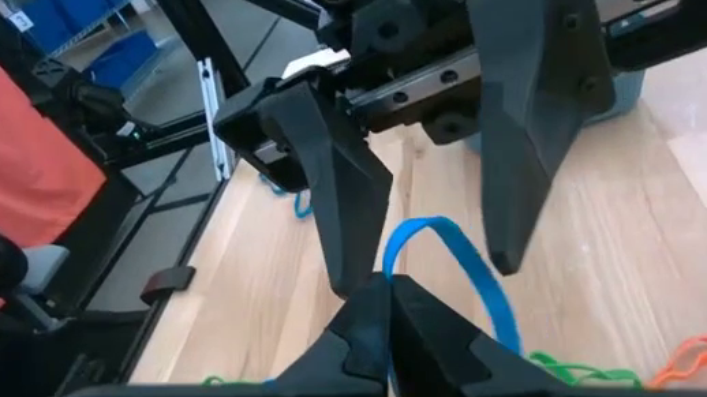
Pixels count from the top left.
quick q: the spot at (569, 366) farther from cam than the spot at (459, 112)?
=> Yep
At what distance from the camera does the spot at (36, 187) appear? Report lengths in mm. Digits only.
=> 1959
The spot at (639, 232) is how far from the camera? Report lengths in mm. Digits only.
=> 267
